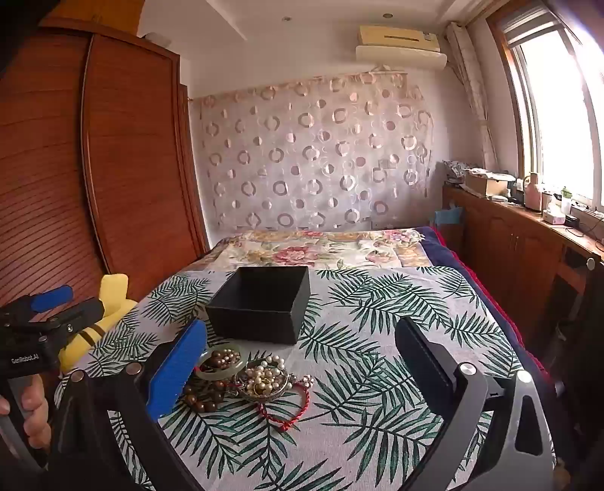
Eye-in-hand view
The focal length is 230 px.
In this image, the depth of pixel x=236, y=289 is roughly 39.1 cm.
When pixel x=364, y=242 and pixel x=255, y=224 are compared by camera distance, the farther is pixel x=255, y=224.
As far as I can tell, pixel x=243, y=434 is 17.7 cm from the camera.
